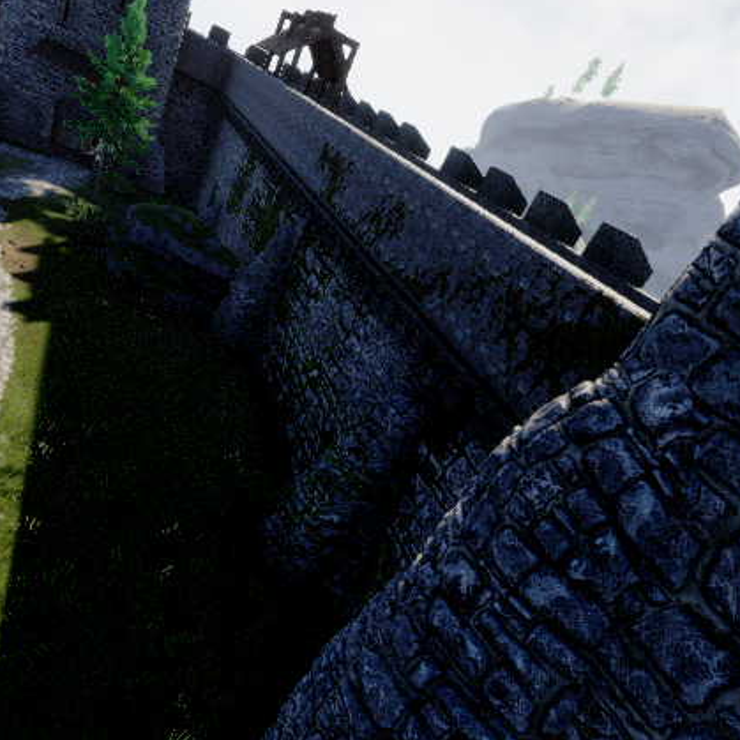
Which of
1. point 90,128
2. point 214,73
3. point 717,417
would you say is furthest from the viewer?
point 214,73

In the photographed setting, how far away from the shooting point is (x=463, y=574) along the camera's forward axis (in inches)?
249

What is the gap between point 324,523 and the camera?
47.3ft

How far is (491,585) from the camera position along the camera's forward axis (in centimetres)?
609

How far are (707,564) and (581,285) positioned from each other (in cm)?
626

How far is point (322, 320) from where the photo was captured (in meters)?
20.4

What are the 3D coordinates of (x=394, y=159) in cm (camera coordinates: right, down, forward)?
(66, -601, 1736)

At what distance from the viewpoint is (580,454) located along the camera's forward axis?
19.2 ft

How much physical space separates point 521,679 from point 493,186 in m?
17.3

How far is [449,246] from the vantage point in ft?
45.8

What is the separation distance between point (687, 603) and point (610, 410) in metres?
1.88

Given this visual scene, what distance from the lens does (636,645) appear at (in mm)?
5221

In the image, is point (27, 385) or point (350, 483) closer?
point (350, 483)

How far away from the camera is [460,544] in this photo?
6.59 m

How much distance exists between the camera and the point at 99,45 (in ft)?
121

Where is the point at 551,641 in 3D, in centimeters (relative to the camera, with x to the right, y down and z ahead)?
(186, 280, 565)

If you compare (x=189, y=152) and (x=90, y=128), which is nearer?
(x=90, y=128)

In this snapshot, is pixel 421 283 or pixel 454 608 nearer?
pixel 454 608

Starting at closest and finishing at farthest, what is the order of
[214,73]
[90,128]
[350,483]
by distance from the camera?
[350,483]
[90,128]
[214,73]

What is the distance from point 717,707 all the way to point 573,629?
51.6 inches

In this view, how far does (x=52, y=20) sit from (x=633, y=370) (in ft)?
139

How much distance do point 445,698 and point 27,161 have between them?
39250 millimetres

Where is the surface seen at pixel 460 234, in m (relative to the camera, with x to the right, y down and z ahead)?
(2.05, -3.07, 13.73)
